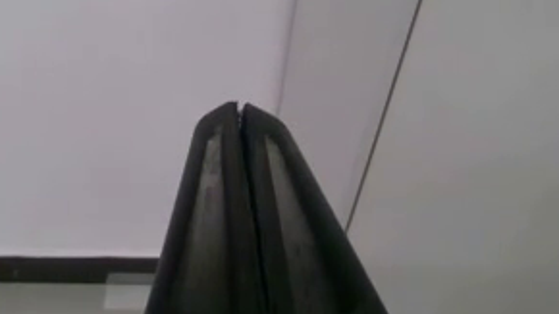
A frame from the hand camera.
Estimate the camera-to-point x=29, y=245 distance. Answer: about 90.0 centimeters
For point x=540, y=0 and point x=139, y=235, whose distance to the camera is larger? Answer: point x=139, y=235
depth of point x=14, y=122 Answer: about 72.4 centimeters
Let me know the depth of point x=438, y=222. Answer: about 47.2 centimeters
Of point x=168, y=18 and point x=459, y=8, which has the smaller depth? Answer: point x=459, y=8
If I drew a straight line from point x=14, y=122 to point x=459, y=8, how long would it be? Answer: about 56.8 centimeters
